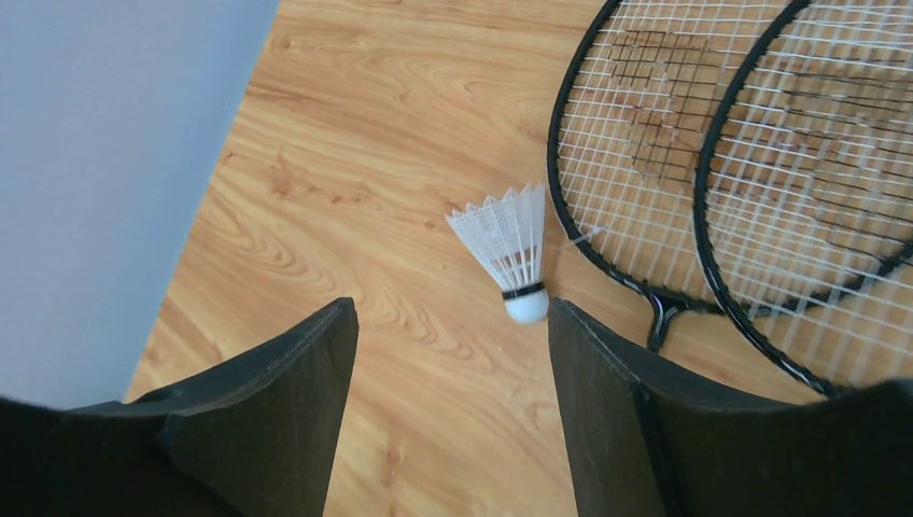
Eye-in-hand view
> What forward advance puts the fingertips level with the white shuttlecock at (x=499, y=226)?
10.1 centimetres
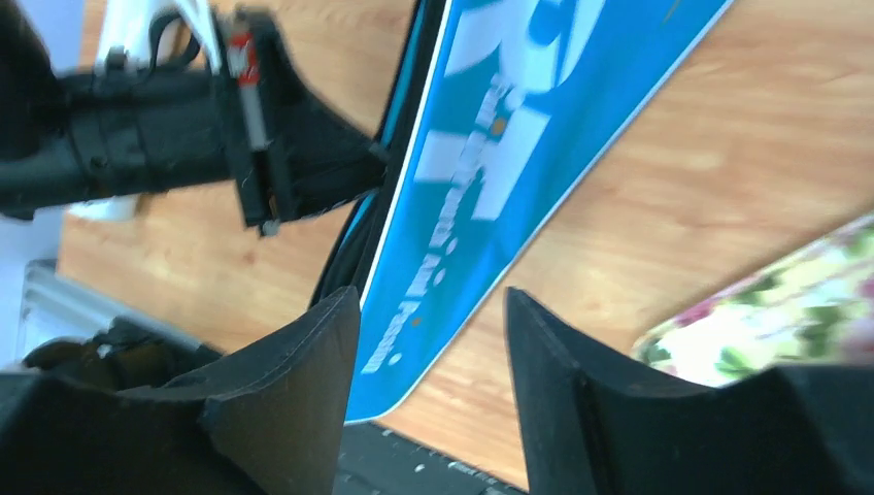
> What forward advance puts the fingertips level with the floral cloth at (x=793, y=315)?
7.1 centimetres
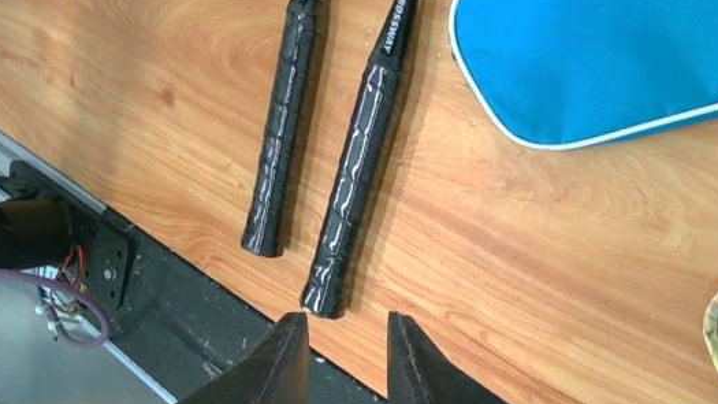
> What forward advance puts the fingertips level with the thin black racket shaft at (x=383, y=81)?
19.9 centimetres
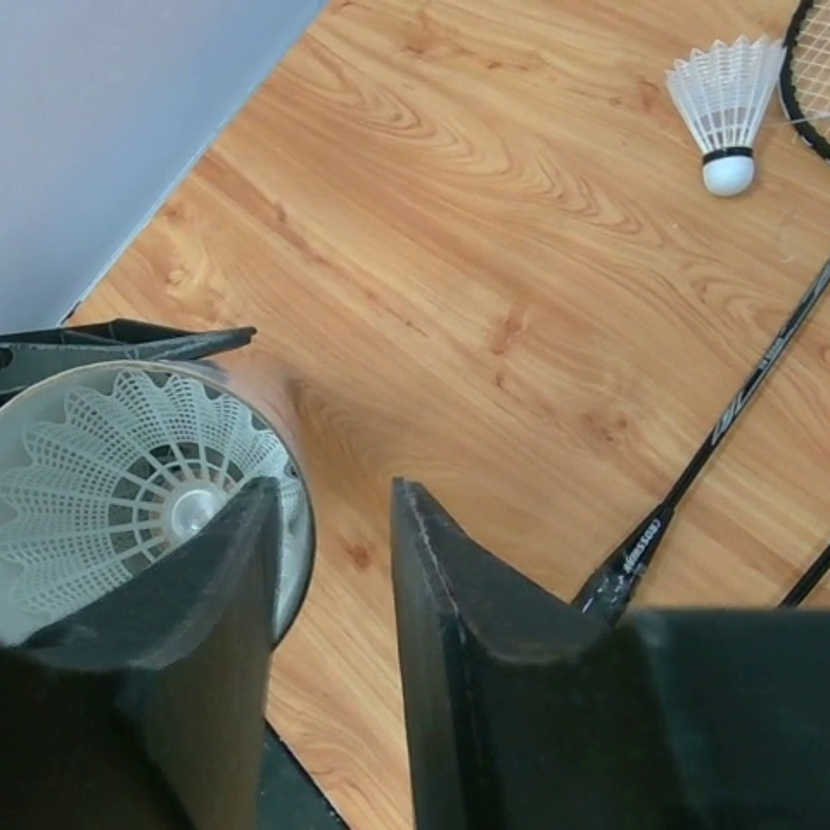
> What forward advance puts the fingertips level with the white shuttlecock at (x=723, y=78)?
32.6 centimetres
